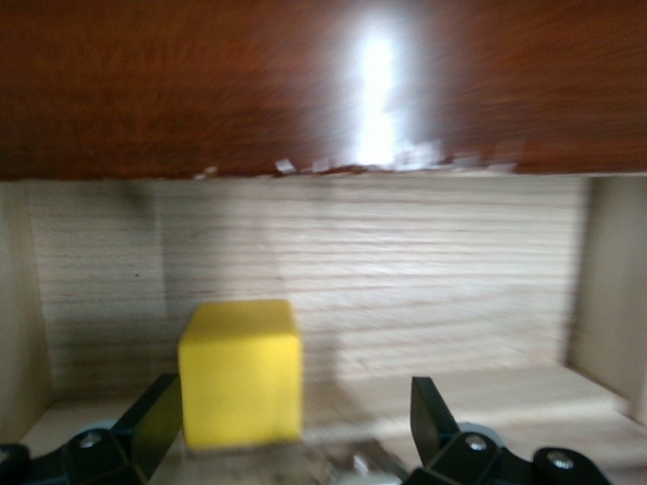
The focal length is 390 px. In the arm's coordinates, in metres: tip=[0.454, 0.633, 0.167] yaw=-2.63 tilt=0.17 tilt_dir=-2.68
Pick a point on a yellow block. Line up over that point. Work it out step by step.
Yellow block: at (239, 346)
Spot straight below the gripper: (300, 386)
Offset right in the image: about -0.024 m
Offset up in the image: about 0.022 m
Image right, in the arm's axes = (cos(yaw), sin(yaw)) = (cos(-2.63), sin(-2.63)) = (-0.872, -0.490)
Image up, in the arm's axes = (-sin(yaw), cos(yaw)) = (0.490, -0.872)
Move = offset right * image right + offset up * image up = -0.024 * (-0.872, -0.490) + 0.022 * (0.490, -0.872) = (0.032, -0.007) m
New position = tip + move = (0.454, 0.633) + (0.032, -0.007) = (0.486, 0.626) m
Length of the move = sqrt(0.032^2 + (-0.007)^2) = 0.033 m
Lined up to begin with (within 0.02 m)? 0.033 >= 0.02, so no
